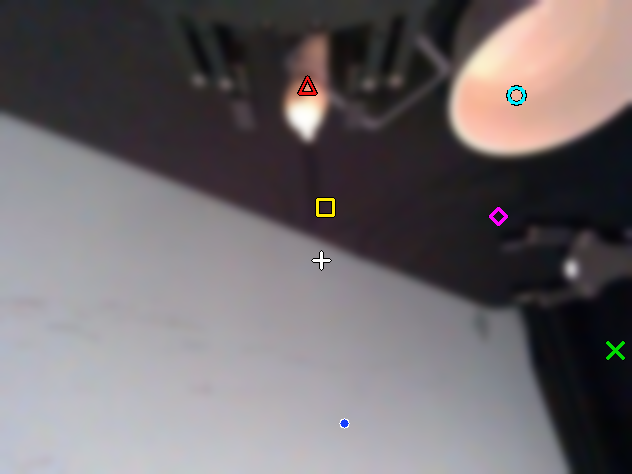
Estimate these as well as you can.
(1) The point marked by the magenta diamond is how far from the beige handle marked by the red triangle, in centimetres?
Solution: 44.5cm
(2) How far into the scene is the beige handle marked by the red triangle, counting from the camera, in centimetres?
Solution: 15.8cm
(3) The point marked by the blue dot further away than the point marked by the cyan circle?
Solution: yes
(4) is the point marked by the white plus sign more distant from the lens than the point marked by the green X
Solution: no
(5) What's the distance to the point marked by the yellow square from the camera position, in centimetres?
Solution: 48.9cm
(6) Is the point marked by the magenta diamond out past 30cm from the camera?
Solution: yes
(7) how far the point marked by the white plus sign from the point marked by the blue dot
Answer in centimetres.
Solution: 21.4cm
